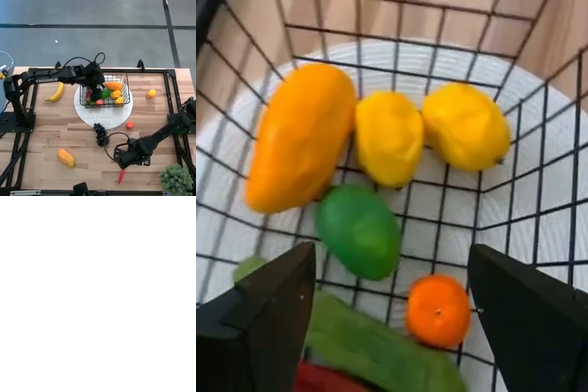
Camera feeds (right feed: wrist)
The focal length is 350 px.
Any idea how wide the green fruit at 359,230 is, in inches? Reply in plain English.
I'd say 2.5 inches.
What distance is there between the green fruit at 359,230 and the orange fruit at 301,135, in inches? Reply in plain English.
About 2.8 inches, straight-line.
